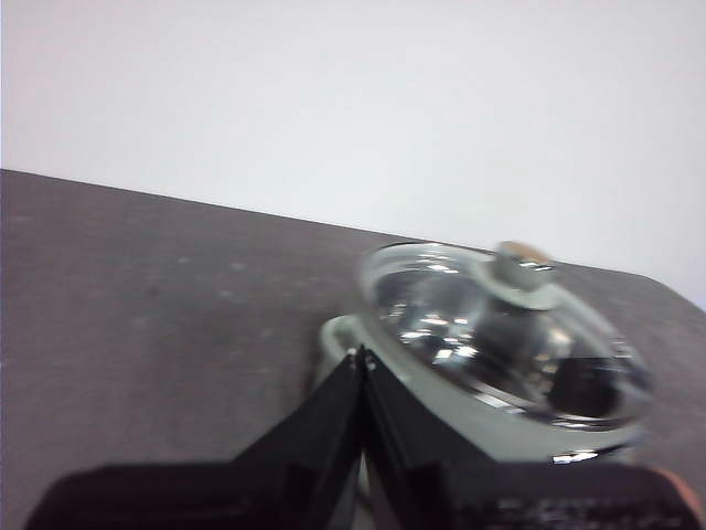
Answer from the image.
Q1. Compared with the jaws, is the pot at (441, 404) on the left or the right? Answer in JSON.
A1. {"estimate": "right"}

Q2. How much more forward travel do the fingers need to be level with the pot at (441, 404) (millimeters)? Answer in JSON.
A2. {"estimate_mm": 144}

